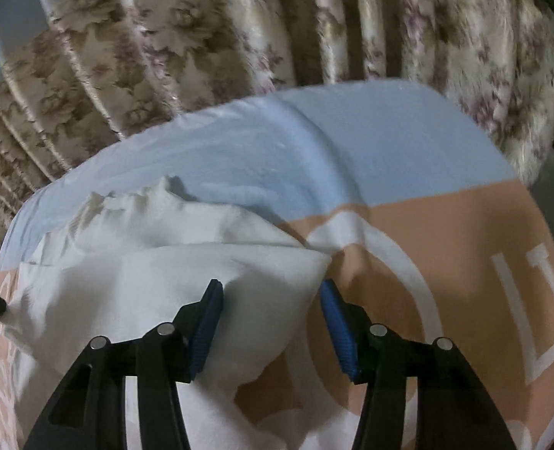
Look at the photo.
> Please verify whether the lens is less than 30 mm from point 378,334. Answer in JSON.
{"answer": false}
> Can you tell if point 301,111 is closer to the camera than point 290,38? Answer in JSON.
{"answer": true}
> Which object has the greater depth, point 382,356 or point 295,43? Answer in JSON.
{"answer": "point 295,43"}
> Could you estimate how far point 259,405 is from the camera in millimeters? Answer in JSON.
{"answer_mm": 107}
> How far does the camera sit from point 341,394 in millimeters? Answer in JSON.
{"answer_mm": 102}
